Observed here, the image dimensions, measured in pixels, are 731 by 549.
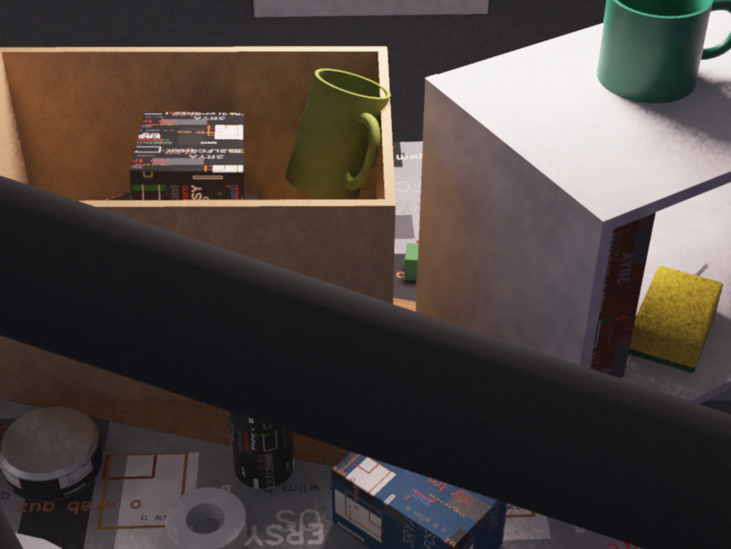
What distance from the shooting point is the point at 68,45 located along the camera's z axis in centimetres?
320.5

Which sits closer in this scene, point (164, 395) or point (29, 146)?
point (164, 395)

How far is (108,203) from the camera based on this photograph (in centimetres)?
98.3

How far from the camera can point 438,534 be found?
918mm

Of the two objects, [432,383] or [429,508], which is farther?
[429,508]

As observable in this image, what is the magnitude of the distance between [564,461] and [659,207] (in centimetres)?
42.4

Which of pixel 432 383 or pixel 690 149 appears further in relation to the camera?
pixel 690 149

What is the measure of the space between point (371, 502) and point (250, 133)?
44.5 centimetres

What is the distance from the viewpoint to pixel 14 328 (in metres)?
0.55

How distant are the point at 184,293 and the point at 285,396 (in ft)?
0.21

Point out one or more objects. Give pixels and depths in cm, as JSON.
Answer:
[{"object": "box", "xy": [411, 508], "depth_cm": 93.7}]

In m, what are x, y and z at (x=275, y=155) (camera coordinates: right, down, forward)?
(-0.093, -0.123, 1.252)

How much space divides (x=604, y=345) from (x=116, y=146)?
529 mm

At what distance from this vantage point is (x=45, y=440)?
103.5 cm

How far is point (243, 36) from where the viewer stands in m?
3.25

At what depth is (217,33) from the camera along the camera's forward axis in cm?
325.7

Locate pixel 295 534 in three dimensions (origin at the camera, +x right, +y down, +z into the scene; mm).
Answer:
(-57, 214, 1003)

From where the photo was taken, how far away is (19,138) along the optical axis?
4.051 feet
